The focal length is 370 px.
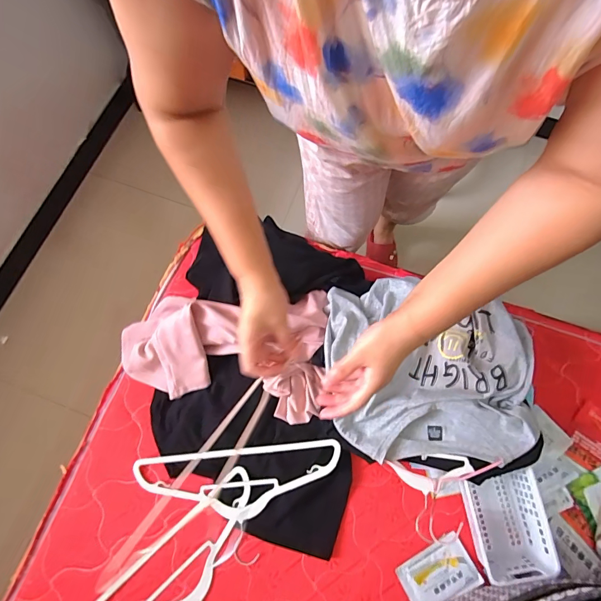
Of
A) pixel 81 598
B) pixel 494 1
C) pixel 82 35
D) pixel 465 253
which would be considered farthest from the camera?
pixel 82 35

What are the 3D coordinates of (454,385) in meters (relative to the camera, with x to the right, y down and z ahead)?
(0.300, 0.165, 0.729)

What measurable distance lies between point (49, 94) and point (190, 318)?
1016 millimetres

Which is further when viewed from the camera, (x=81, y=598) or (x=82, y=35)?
(x=82, y=35)

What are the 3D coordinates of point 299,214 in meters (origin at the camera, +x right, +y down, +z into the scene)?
(-0.005, -0.318, 1.379)

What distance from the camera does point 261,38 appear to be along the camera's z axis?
0.935 ft

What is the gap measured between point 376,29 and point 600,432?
0.906 m

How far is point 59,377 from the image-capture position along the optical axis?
136.7 centimetres

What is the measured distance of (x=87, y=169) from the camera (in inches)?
53.12

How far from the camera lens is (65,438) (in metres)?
1.364

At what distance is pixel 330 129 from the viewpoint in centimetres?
35.6

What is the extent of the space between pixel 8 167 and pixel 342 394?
1.236 m

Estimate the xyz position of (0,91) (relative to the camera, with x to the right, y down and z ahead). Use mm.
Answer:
(-851, -591, 1059)

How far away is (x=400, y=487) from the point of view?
75.0 centimetres

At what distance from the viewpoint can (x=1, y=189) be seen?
3.662ft

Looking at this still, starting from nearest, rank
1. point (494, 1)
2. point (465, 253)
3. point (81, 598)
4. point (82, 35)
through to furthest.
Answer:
point (494, 1), point (465, 253), point (81, 598), point (82, 35)

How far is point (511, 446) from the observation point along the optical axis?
680 mm

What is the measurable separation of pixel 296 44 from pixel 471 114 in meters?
0.138

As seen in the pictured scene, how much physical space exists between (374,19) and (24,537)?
1.738 meters

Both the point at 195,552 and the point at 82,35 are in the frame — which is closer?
the point at 195,552

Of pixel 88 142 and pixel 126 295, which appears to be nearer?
pixel 88 142

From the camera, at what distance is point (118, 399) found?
787 millimetres

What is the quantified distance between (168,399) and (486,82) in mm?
743
